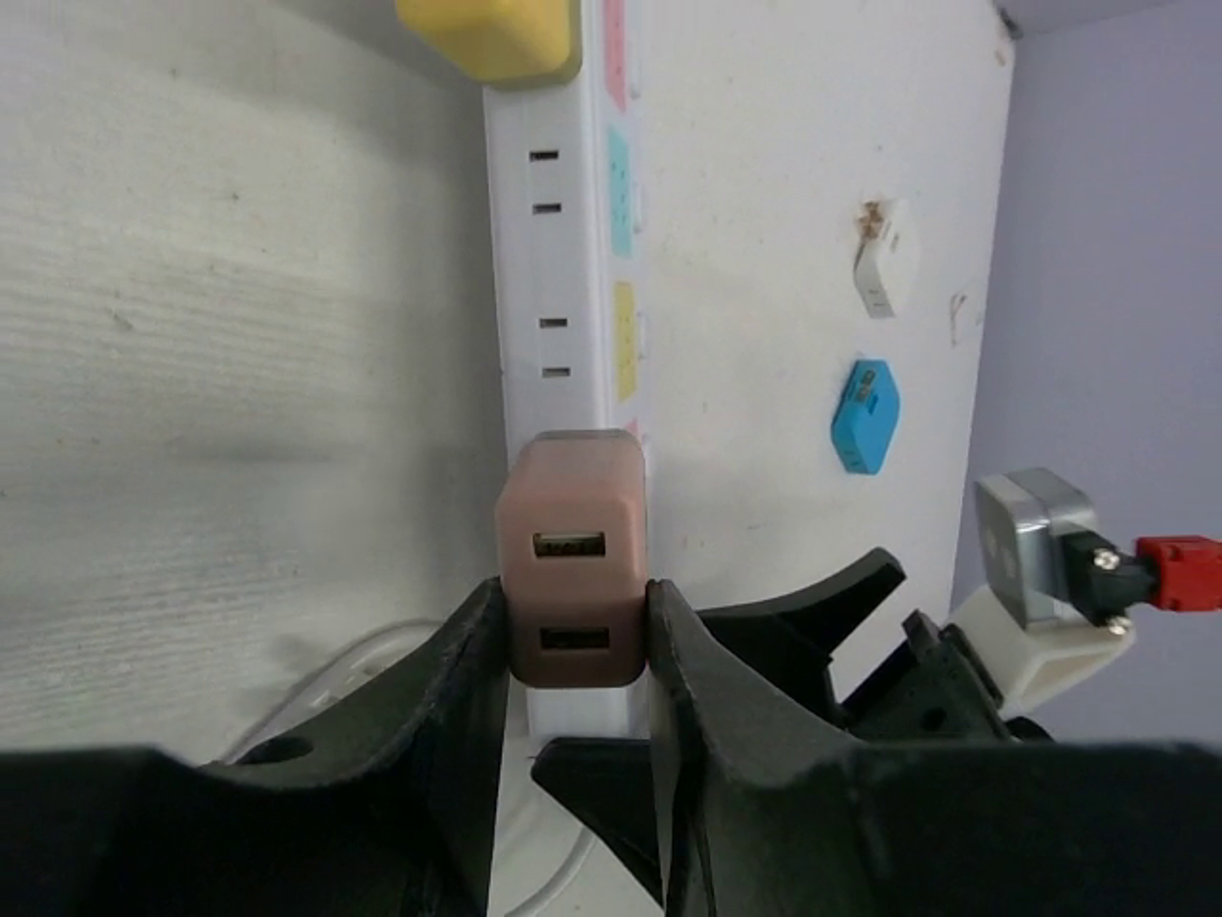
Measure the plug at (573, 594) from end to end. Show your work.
True span ≈ 5.1 cm
Edges: (568, 433), (576, 687)
Span in the image = √((576 - 568)² + (687 - 433)²) = 254 px
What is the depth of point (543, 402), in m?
0.197
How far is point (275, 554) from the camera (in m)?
0.197
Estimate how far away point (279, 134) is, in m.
0.186
